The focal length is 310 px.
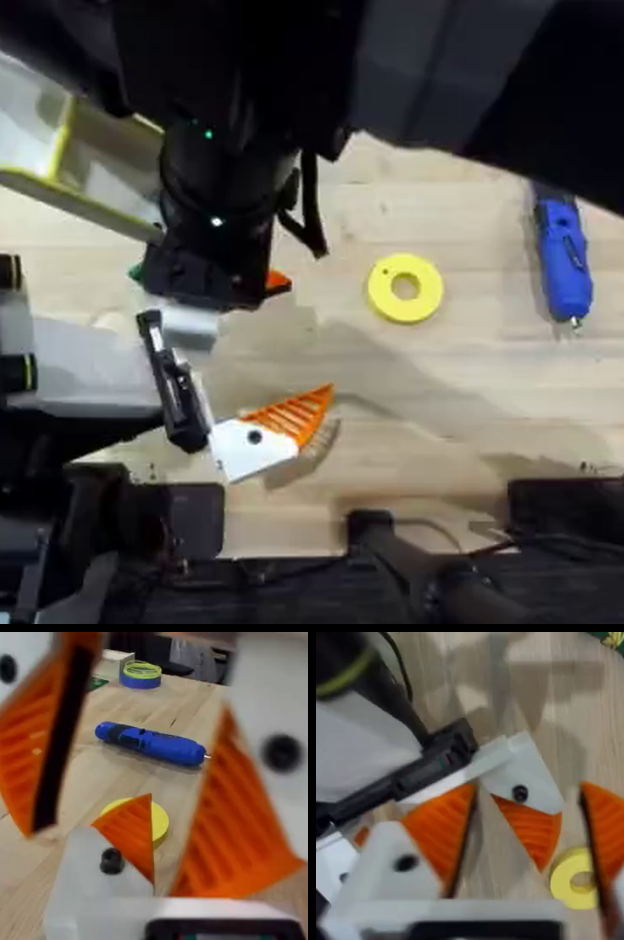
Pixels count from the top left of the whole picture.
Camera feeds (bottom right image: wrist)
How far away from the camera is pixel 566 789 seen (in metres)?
0.374

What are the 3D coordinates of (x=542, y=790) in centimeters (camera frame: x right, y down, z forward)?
(4.5, 0.2, 19.2)

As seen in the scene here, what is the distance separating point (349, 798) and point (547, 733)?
0.238 m

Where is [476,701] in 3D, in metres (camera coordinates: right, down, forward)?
(0.008, -0.096, 0.352)

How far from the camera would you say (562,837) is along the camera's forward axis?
39.6cm

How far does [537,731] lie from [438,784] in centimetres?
20.7

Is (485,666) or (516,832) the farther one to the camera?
(485,666)

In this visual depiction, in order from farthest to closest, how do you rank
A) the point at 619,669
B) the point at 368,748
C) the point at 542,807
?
1. the point at 619,669
2. the point at 542,807
3. the point at 368,748

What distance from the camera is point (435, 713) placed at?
0.363 meters

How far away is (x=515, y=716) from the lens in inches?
13.90

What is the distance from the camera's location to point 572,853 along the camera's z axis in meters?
0.393

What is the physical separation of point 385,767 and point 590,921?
1.301 feet

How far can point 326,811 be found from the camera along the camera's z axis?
7.69 inches

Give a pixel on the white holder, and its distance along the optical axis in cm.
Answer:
(513, 769), 18.7 cm

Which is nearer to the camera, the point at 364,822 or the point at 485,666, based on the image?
the point at 364,822

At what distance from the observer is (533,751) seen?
0.181 metres

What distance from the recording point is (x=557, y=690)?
338 millimetres

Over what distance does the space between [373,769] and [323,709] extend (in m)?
0.059
